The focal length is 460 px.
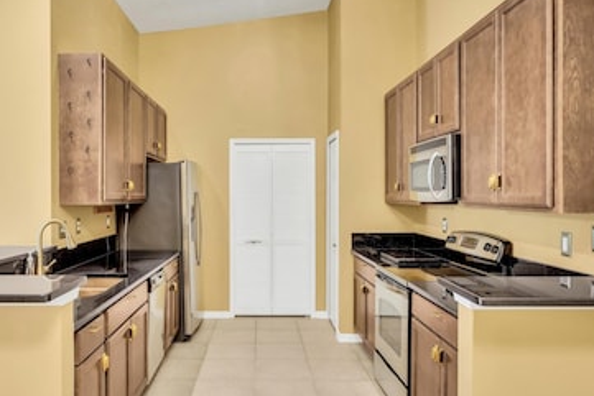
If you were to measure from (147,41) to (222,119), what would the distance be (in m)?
1.23

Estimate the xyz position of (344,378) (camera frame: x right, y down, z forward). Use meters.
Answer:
(0.34, 1.38, 3.55)

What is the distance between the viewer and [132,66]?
15.5ft

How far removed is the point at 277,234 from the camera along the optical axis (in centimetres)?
522

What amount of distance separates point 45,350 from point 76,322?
0.88 ft

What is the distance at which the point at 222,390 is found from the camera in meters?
3.25

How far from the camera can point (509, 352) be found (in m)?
1.74

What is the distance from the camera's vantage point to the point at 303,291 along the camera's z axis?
207 inches

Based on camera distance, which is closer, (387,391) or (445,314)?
(445,314)

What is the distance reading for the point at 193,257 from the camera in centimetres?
447

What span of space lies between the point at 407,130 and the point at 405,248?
3.80 ft

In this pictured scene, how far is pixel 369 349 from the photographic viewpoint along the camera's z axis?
3925mm

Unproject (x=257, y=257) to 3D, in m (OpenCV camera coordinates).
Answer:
(-0.48, 0.68, 5.21)

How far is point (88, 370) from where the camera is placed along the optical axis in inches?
78.4

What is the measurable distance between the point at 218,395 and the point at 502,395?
2039 mm

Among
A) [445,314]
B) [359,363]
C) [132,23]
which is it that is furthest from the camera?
[132,23]

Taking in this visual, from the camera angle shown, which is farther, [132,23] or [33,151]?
[132,23]

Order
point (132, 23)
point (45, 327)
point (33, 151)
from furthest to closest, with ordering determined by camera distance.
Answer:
point (132, 23), point (33, 151), point (45, 327)

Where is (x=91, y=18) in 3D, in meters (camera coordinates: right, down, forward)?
(-1.64, -1.42, 3.48)

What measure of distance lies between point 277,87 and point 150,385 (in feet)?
11.0

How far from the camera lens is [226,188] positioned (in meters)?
5.13

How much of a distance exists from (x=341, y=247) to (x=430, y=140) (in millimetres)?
1647
